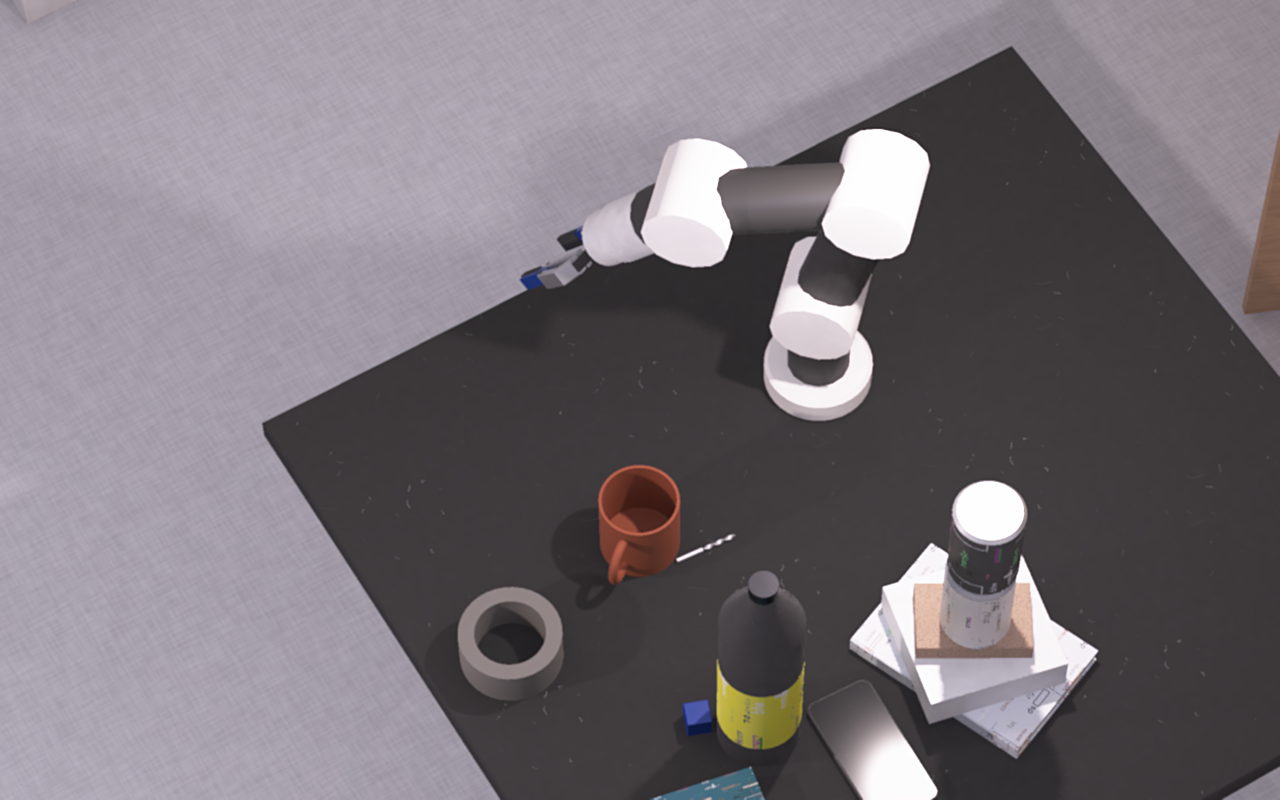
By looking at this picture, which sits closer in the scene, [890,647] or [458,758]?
[890,647]

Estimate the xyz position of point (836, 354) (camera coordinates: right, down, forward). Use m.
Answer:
(0.210, -0.049, 4.384)

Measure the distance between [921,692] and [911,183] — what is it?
0.534 meters

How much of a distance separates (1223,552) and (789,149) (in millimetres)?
1324

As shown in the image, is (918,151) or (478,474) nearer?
(918,151)

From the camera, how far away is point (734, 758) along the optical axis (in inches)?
168.36

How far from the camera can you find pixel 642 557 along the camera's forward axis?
171.63 inches

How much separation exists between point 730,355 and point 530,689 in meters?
0.476

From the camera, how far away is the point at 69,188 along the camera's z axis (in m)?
5.529

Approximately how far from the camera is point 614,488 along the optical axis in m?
4.379

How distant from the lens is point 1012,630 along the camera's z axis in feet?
13.965

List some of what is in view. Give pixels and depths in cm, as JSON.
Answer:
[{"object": "mug", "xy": [639, 522], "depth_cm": 442.5}, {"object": "phone", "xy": [870, 745], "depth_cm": 427.6}]

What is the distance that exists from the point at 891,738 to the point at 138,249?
5.297ft

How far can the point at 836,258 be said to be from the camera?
13.974ft

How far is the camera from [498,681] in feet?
14.051

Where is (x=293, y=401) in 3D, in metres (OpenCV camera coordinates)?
(-0.452, 0.002, 5.348)

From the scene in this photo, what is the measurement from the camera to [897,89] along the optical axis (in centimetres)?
560.3

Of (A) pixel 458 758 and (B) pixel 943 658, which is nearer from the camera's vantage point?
(B) pixel 943 658
